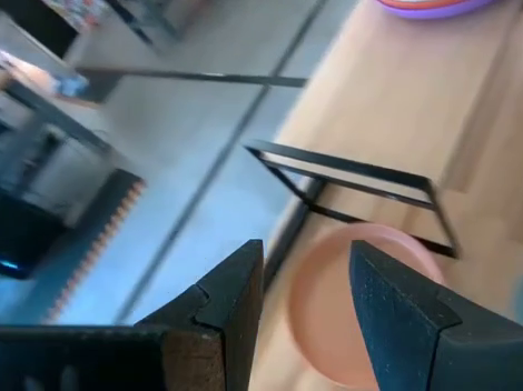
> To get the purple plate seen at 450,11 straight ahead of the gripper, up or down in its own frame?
It's up.
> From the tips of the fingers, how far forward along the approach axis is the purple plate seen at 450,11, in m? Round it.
Around 0.31 meters to go.
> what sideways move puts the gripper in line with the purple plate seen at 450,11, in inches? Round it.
Maybe 6 inches to the right.
